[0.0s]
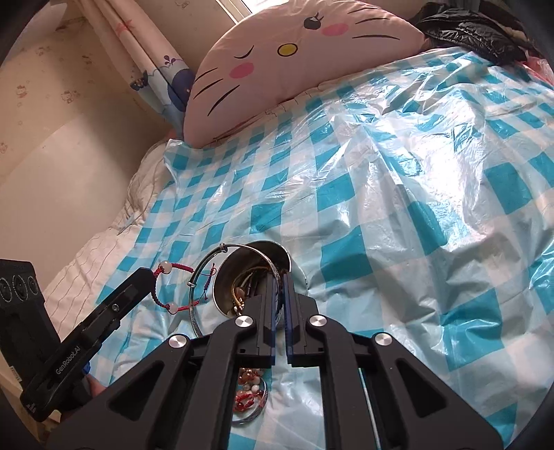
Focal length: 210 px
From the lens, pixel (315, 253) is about 25 centimetres away.
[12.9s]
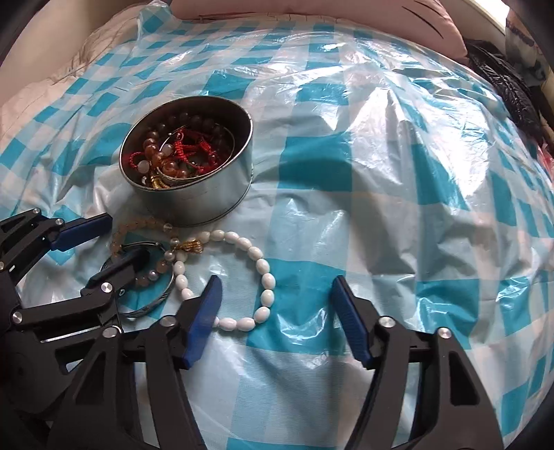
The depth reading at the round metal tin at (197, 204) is 13 centimetres.
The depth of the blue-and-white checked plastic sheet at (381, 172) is 14 centimetres.
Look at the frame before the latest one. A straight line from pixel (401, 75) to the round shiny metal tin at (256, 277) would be 64 centimetres long.
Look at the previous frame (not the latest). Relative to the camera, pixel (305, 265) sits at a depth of 24 centimetres.
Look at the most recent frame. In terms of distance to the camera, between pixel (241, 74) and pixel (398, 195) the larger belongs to pixel (241, 74).
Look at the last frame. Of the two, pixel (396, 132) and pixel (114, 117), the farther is pixel (114, 117).
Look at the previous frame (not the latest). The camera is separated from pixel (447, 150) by 20 centimetres.
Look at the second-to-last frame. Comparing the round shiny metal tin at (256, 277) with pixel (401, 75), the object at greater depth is pixel (401, 75).
